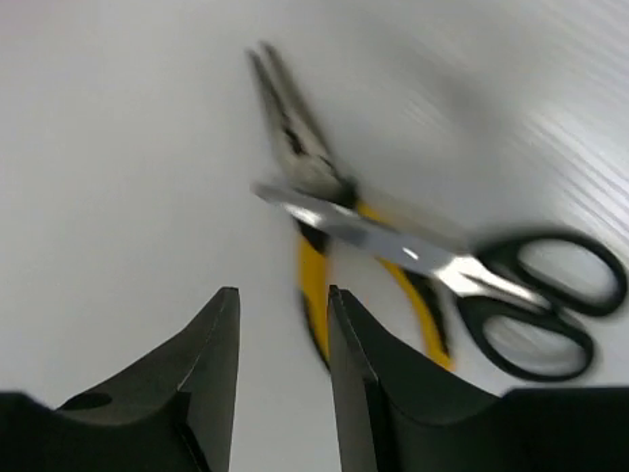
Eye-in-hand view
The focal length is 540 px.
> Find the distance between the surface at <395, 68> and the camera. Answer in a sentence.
It's about 223 mm away.
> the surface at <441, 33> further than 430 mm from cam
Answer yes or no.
No
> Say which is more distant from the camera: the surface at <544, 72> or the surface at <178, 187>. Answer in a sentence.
The surface at <178, 187>, it's more distant.
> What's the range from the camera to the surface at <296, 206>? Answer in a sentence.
The camera is 236 mm from the surface at <296, 206>.
